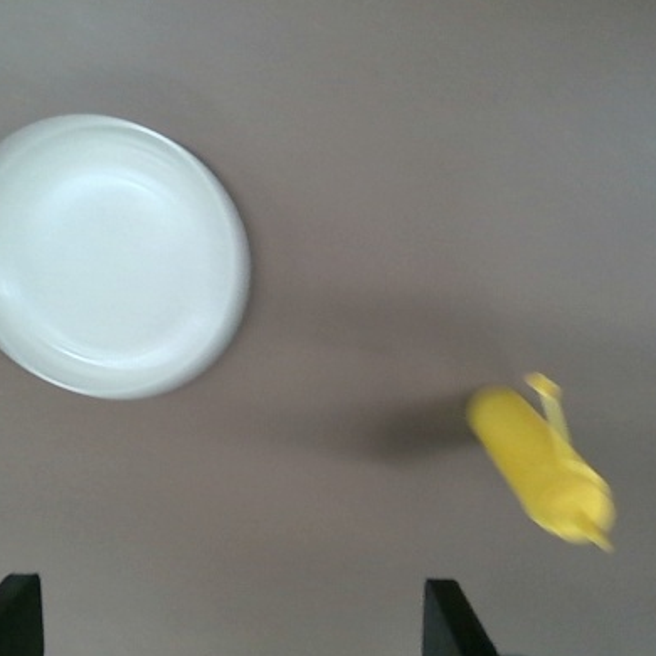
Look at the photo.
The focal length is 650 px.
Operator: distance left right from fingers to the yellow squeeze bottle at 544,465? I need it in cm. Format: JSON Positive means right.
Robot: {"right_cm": 18}
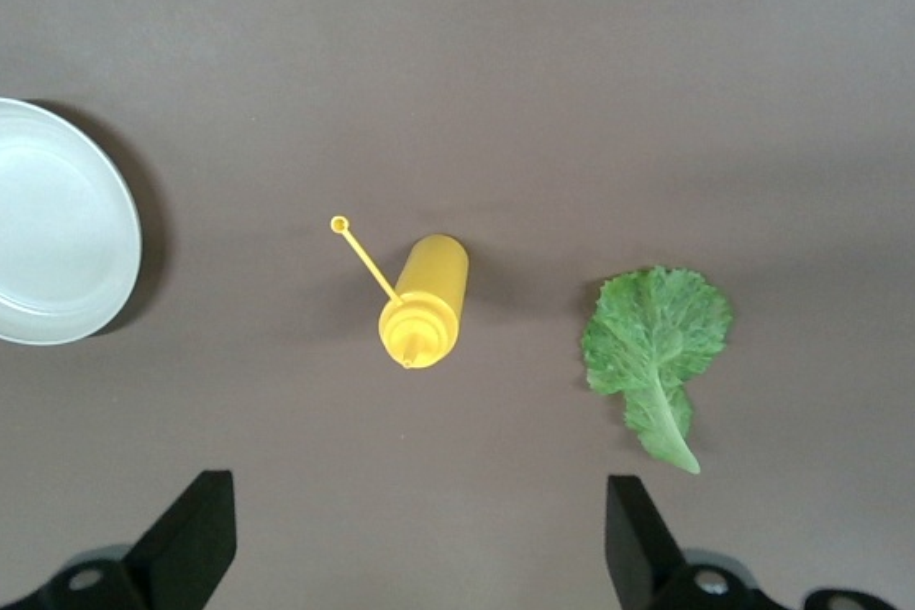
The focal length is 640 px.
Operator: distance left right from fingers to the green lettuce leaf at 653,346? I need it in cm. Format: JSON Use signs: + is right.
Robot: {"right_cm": 16}
